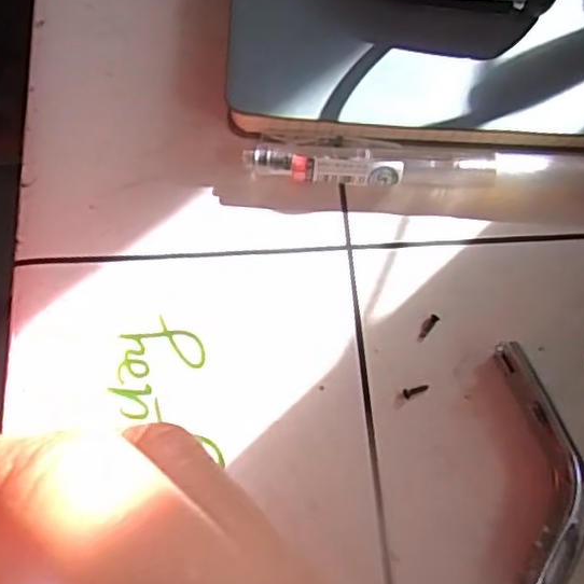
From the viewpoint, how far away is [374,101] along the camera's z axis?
22.9 centimetres

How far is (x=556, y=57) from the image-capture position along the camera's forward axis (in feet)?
0.780

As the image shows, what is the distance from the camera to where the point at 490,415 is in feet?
0.688

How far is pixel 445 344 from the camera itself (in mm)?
216

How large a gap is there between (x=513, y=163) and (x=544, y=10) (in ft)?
0.186

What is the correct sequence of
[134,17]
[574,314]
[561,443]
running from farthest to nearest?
1. [134,17]
2. [574,314]
3. [561,443]

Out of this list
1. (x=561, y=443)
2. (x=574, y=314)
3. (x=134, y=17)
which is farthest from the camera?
(x=134, y=17)

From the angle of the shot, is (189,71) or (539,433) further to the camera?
(189,71)

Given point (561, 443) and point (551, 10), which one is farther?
point (551, 10)

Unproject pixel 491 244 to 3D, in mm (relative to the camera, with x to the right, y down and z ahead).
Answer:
(65, -16, 231)

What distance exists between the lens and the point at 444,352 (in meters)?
0.216

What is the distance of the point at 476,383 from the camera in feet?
0.700

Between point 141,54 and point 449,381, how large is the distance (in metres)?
0.152

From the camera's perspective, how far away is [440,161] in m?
0.230

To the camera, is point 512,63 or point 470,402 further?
point 512,63

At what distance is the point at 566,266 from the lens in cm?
22.9

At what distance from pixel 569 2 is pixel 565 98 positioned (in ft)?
0.126

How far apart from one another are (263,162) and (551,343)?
106 mm

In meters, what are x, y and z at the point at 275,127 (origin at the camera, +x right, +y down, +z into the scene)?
(-0.006, -0.054, 0.232)

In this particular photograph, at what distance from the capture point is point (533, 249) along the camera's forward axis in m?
0.231

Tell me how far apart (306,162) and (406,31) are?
5.8cm

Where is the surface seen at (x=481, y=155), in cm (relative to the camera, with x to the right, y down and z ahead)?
(6.1, -4.5, 23.1)

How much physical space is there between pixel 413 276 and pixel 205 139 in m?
0.081
